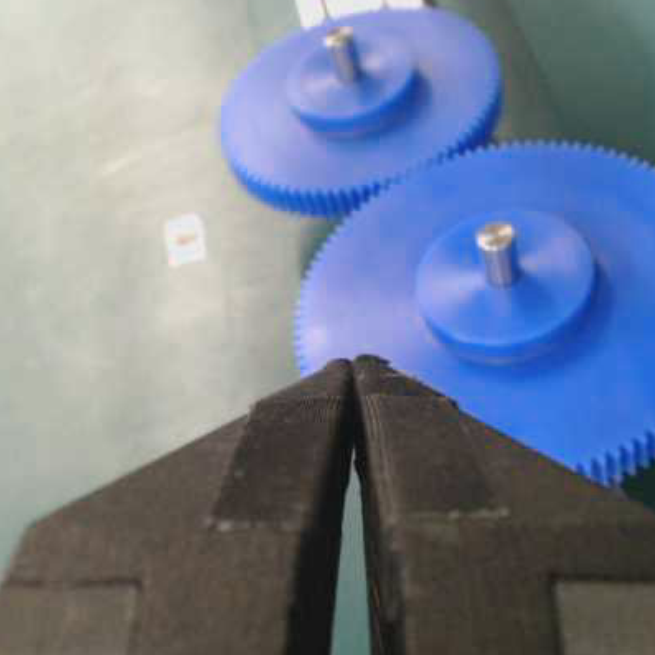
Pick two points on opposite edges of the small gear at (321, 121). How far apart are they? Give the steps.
Actual span ≈ 11.7 cm
Edges: (231, 167), (485, 40)
Span in pixels = √((485 − 231)² + (167 − 40)²) = 284 px
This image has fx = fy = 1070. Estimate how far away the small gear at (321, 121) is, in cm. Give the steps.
Depth = focal length × actual span ÷ span in pixels = 1070 × 11.7 ÷ 284 = 44.1 cm
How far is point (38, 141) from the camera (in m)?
0.560
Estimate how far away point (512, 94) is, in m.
0.494
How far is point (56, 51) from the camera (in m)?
0.609
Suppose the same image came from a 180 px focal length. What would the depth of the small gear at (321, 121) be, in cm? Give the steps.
Depth = focal length × actual span ÷ span in pixels = 180 × 11.7 ÷ 284 = 7.4 cm
